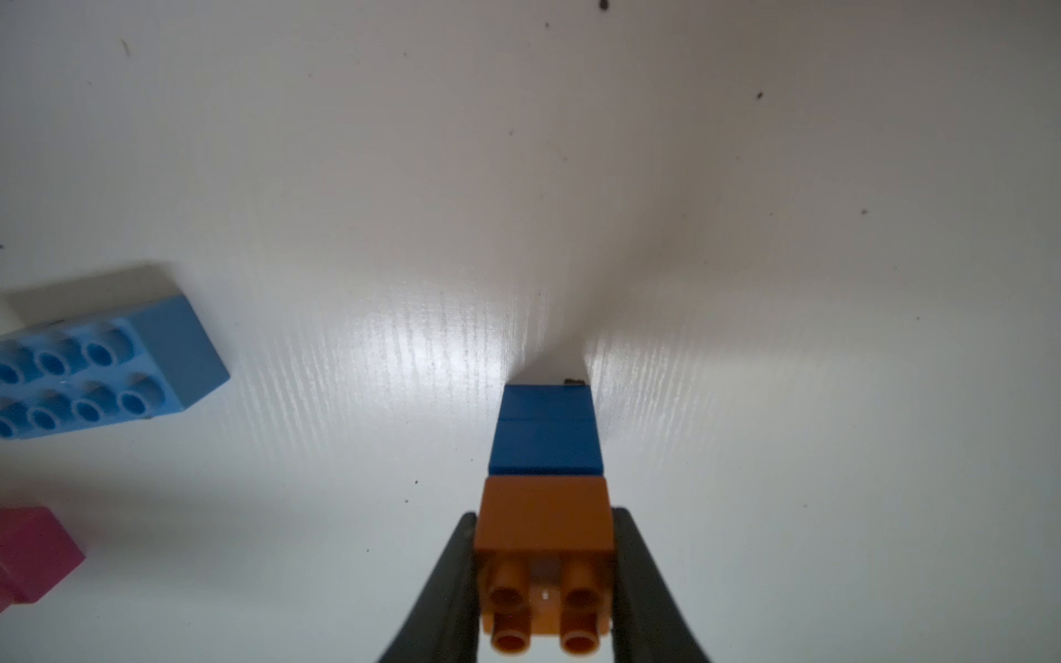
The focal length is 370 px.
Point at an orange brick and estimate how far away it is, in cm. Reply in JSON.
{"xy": [543, 530], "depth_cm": 7.8}
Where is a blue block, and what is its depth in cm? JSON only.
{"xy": [123, 364], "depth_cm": 11.4}
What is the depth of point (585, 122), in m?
0.106
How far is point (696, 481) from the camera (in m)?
0.152
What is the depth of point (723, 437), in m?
0.144
